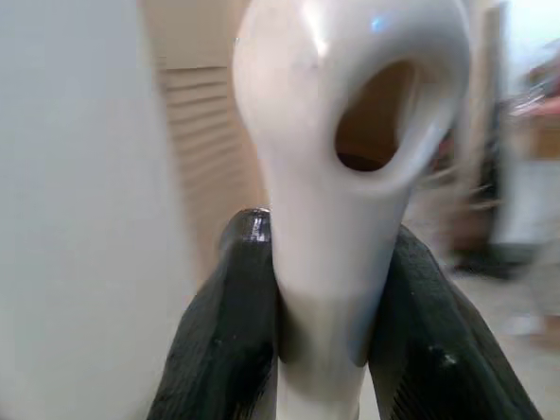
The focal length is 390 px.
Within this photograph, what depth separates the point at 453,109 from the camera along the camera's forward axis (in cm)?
6.5

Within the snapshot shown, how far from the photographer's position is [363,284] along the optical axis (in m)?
0.064

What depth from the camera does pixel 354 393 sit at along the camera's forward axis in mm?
83

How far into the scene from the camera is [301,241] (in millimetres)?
61

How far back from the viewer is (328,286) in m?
0.064

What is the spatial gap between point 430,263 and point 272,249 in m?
0.030

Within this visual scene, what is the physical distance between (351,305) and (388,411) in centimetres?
1.8

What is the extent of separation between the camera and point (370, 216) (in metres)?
0.057

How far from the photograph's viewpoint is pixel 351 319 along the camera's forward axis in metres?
0.068

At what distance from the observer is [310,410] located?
8.6 cm

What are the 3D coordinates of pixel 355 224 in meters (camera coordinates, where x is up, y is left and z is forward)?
(-0.002, -0.011, 0.057)

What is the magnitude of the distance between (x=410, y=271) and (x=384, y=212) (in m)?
0.016

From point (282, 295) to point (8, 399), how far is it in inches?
40.97

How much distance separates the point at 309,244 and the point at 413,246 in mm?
27

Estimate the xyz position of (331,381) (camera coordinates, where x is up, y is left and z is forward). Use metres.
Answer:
(-0.035, -0.010, 0.078)

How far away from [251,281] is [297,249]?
0.034 feet

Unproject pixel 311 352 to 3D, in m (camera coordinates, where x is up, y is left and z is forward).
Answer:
(-0.027, -0.006, 0.074)

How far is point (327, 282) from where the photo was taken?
63 millimetres
